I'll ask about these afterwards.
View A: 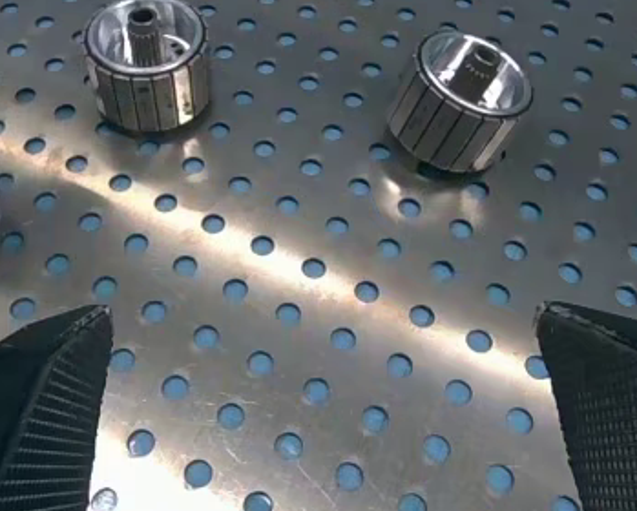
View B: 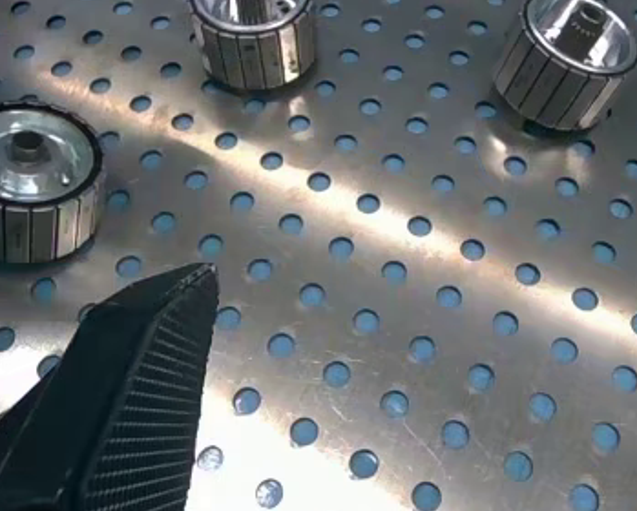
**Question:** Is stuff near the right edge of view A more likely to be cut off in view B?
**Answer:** yes

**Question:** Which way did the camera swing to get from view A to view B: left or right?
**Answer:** left

